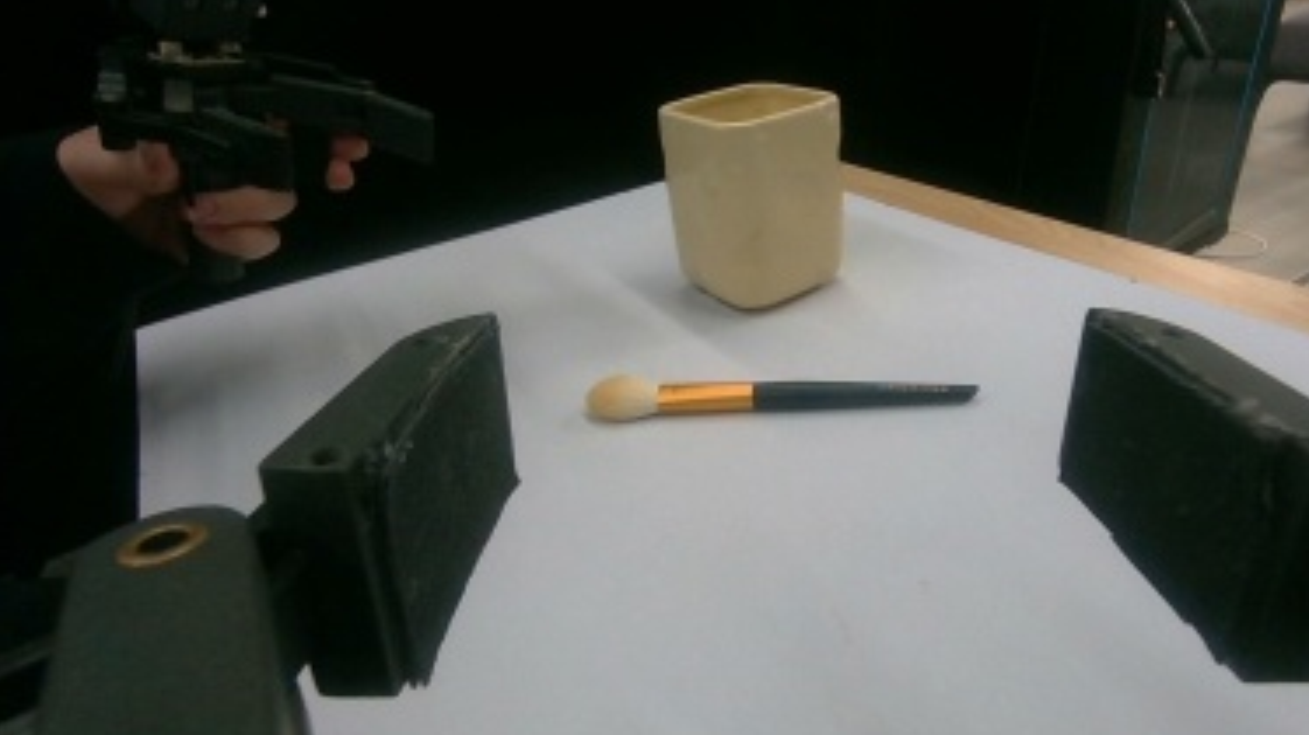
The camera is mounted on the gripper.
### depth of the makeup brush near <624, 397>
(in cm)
35.9 centimeters

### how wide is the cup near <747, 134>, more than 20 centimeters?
no

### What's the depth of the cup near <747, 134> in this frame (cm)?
38.8 centimeters

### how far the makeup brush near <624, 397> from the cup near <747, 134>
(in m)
0.148 meters

